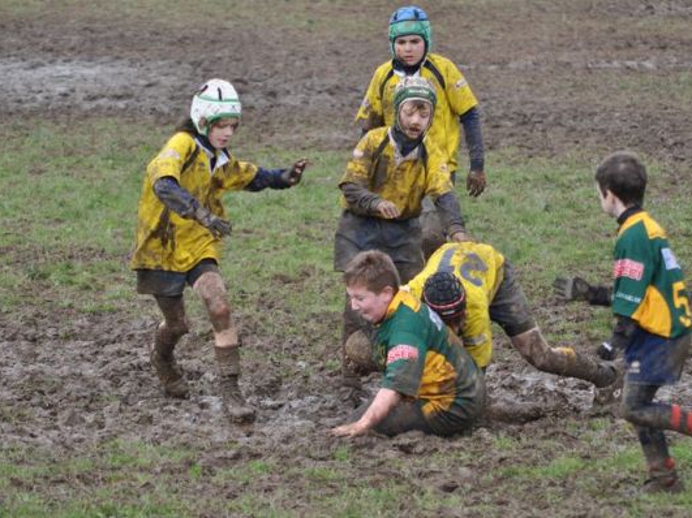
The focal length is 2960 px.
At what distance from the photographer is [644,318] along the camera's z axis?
14149 millimetres

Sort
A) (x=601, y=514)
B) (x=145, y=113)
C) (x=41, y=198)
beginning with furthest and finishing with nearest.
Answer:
(x=145, y=113) > (x=41, y=198) > (x=601, y=514)

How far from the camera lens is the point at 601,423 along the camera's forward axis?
55.6 feet

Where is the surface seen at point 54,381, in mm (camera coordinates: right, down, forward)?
(-1931, 814, 19558)

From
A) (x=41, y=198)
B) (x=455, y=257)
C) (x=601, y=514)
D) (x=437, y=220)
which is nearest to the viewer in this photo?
(x=601, y=514)

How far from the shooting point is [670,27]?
50.2 metres

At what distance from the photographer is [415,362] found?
51.3ft

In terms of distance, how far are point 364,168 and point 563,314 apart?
4329mm

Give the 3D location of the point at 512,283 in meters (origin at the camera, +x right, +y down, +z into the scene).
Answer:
(0.99, 0.14, 17.48)

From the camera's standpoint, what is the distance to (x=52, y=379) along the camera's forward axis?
19683 mm

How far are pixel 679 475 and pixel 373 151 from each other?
4.27 metres

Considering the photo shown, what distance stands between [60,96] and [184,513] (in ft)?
86.7

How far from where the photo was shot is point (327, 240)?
27.2m

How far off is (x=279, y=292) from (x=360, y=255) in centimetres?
817

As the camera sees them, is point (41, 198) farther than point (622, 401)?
Yes

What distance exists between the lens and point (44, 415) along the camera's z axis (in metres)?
18.1

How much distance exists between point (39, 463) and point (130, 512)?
178 cm

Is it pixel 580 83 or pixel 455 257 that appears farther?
pixel 580 83

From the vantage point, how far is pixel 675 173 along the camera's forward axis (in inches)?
1236

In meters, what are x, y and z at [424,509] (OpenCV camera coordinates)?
(0.37, 1.20, 14.16)

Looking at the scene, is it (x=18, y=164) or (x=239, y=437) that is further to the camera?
(x=18, y=164)

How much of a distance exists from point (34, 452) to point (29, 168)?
16.4 m

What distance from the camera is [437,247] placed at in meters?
20.2
